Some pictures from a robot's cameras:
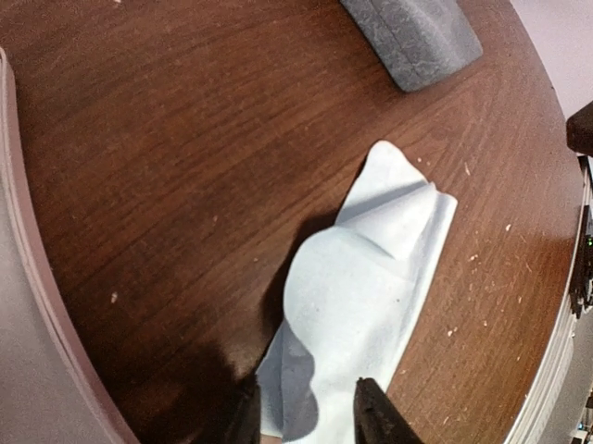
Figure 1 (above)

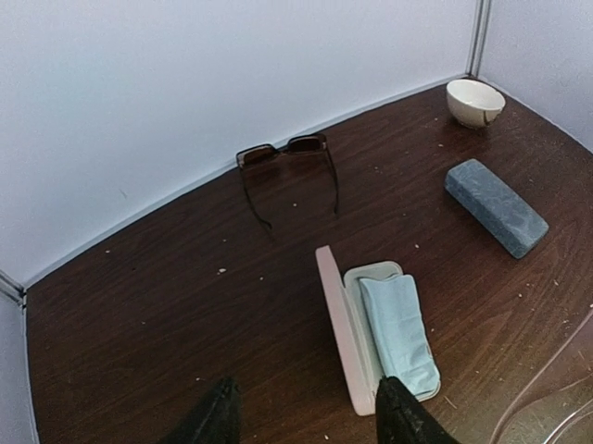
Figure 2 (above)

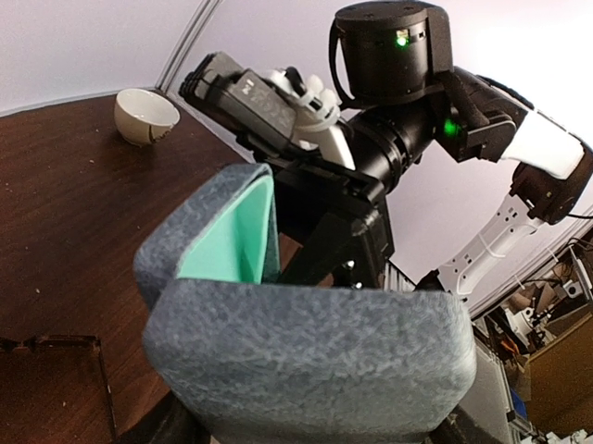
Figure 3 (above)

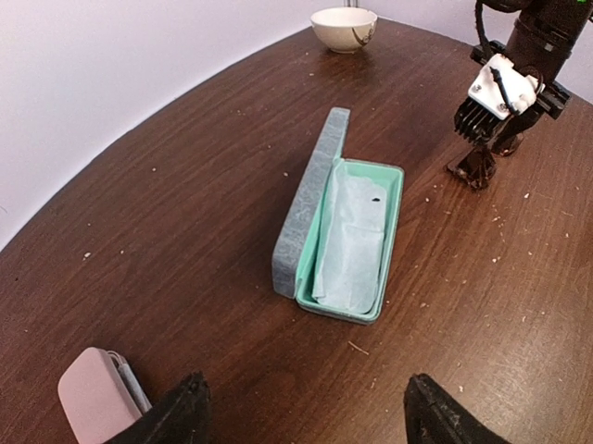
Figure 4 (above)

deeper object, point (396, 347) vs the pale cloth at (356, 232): The pale cloth at (356, 232).
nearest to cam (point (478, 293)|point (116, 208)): Point (478, 293).
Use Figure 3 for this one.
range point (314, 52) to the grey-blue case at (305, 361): 68.2 cm.
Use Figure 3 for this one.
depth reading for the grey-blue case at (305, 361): 4.6 cm.
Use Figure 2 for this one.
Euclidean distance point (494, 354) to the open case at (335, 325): 19.8 cm.
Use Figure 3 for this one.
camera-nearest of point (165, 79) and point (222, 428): Point (222, 428).
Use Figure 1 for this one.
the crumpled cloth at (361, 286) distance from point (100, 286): 9.9 cm.
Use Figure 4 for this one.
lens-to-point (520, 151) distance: 32.5 cm.
